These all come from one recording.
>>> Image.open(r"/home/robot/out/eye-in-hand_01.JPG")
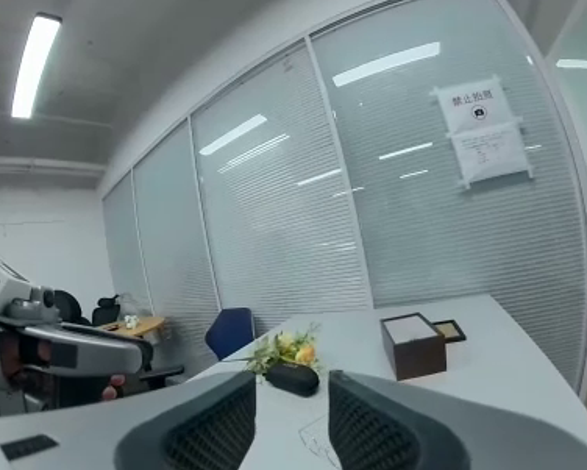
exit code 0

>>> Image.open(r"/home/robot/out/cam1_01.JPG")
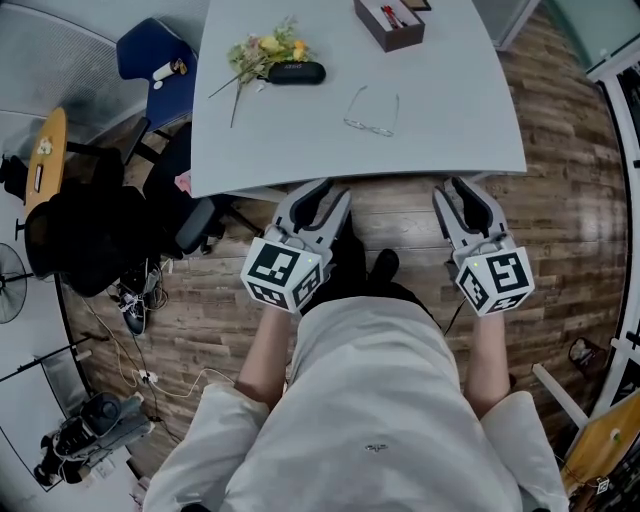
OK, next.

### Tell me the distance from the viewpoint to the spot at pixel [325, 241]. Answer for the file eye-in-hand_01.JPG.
4.1 feet

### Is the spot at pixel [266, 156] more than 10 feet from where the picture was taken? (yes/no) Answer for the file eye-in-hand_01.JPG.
no

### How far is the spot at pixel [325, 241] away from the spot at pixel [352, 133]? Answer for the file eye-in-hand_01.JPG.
1.9 feet

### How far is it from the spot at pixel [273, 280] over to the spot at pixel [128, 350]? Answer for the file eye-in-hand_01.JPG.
4.2 feet

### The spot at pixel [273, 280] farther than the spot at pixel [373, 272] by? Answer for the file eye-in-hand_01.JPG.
0.9 feet

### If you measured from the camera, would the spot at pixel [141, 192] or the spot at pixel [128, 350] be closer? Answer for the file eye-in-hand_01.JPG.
the spot at pixel [128, 350]

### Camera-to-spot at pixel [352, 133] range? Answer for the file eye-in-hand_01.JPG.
3.9 feet

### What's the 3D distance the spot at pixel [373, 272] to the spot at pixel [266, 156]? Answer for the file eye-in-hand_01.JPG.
3.1 feet

